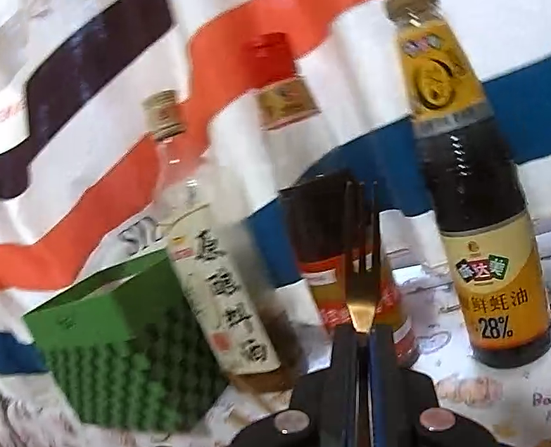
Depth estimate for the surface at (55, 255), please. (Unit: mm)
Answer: 449 millimeters
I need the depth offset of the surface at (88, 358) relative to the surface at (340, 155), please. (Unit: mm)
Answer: 58 millimeters
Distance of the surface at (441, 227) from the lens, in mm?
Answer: 244 millimeters
